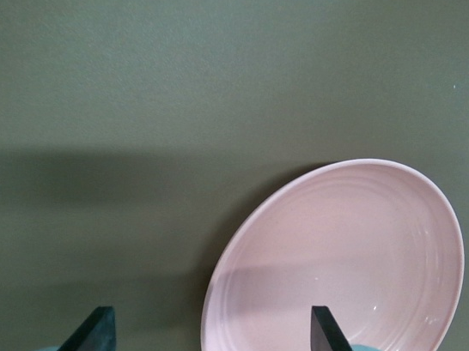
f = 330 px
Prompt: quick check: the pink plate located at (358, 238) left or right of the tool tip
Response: Right for the pink plate located at (358, 238).

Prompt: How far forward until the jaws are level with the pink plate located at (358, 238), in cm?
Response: Estimated 7.5 cm.

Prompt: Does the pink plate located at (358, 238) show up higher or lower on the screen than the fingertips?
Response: The pink plate located at (358, 238) is higher in the image.

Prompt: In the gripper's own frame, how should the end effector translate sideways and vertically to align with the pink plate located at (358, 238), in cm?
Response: It's 9.9 cm right and 2.0 cm up in the gripper's frame.

